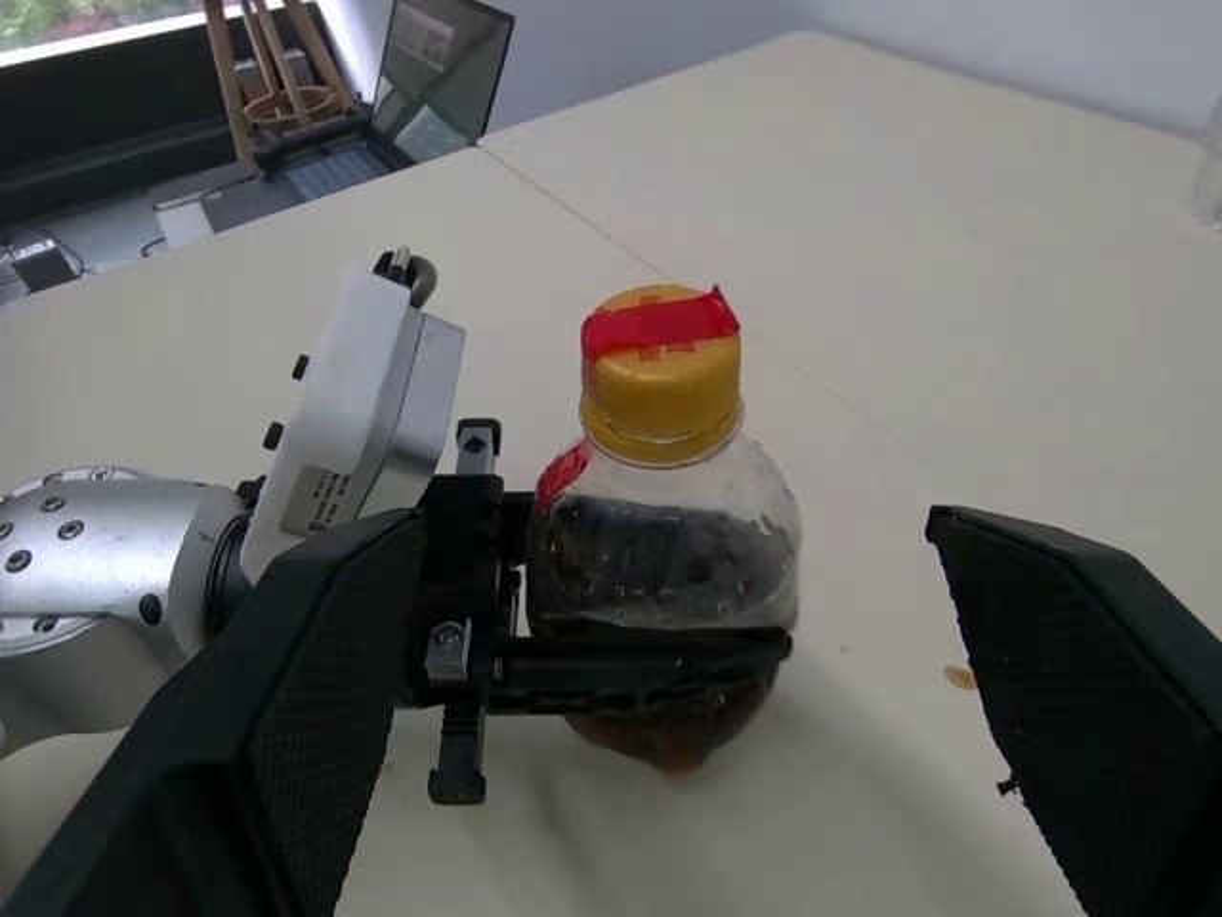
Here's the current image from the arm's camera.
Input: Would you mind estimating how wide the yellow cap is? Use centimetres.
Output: 2.8 cm
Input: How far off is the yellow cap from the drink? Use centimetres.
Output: 4.9 cm
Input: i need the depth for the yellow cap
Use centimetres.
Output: 12.9 cm
